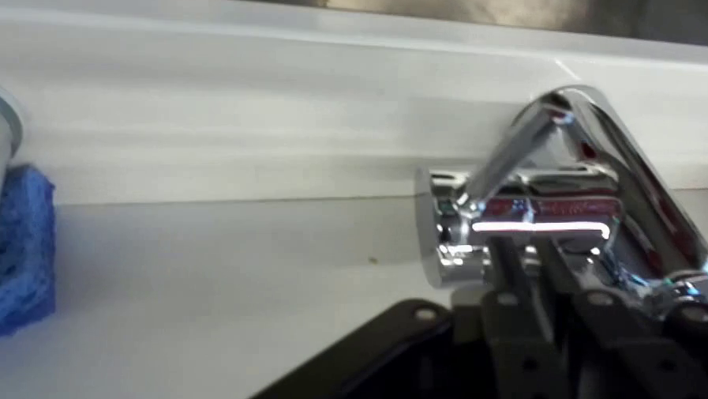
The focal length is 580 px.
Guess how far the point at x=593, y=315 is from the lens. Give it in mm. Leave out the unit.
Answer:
117
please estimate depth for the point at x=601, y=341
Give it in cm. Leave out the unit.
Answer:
10.4
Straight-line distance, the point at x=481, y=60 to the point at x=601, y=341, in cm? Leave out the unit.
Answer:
16.0
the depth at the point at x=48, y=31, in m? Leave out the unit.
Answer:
0.195
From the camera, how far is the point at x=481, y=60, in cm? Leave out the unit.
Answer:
24.0
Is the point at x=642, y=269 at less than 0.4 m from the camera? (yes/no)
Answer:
Yes.
